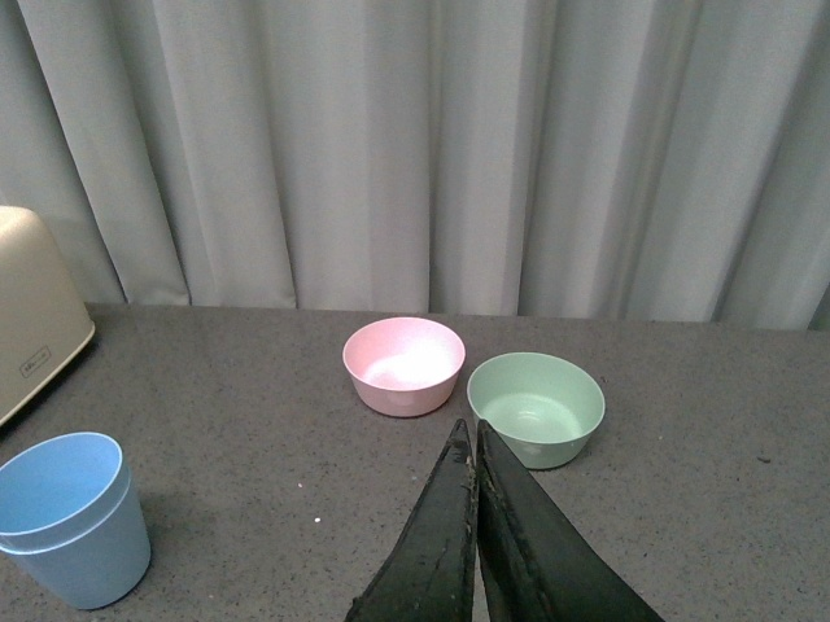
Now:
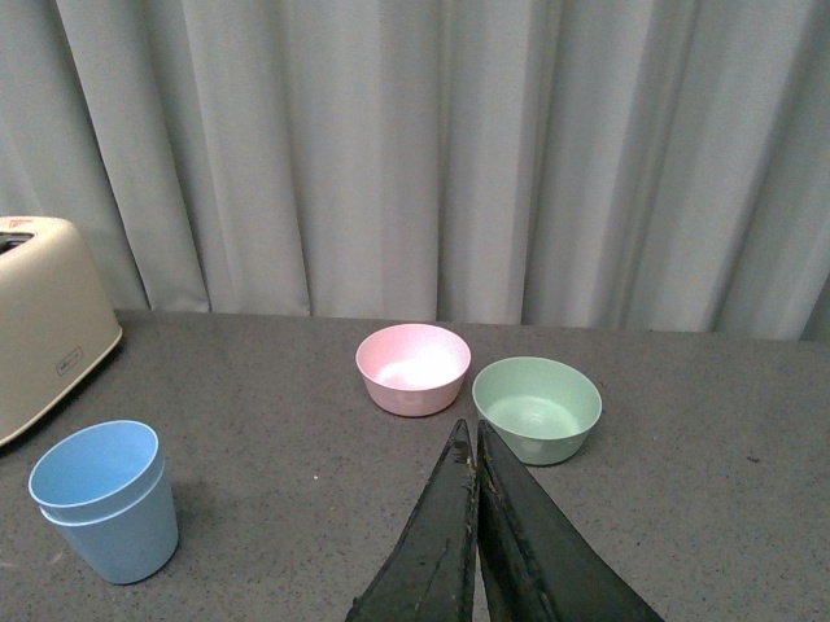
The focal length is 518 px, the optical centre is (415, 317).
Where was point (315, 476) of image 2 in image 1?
[300, 483]
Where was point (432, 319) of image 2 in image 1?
[424, 311]
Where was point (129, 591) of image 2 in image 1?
[95, 617]
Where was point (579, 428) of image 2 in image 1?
[581, 428]
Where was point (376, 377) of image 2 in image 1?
[364, 376]
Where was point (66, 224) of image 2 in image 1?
[27, 214]
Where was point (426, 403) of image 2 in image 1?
[417, 403]
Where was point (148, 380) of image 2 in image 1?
[123, 380]
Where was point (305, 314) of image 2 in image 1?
[290, 306]
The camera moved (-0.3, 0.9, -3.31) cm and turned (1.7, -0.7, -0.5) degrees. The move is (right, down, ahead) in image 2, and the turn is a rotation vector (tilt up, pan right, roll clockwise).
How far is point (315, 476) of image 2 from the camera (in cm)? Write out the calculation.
Match in image 1: (300, 483)
Lens distortion: small
Corrected for the turn = (300, 483) rotated by (-1.7, 0.7, 0.5) degrees = (304, 499)
Parallax in y = 499 − 476 = 23 px
Pixels from centre = 499 − 317 = 182 px
Depth = (focal length × move down − pixels from centre × move ahead) ÷ parallax = (518 × 0.9 − 182 × (-3.31)) ÷ 23 = (466.2 − (-602.42)) ÷ 23 = 1068.62 ÷ 23 = 46.5 cm
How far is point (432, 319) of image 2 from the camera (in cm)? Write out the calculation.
Match in image 1: (424, 311)
Lens distortion: small
Corrected for the turn = (424, 311) rotated by (-1.7, 0.7, 0.5) degrees = (430, 326)
Parallax in y = 326 − 319 = 7 px, too small to triangulate
Depth by eye ≈ 70.1 cm
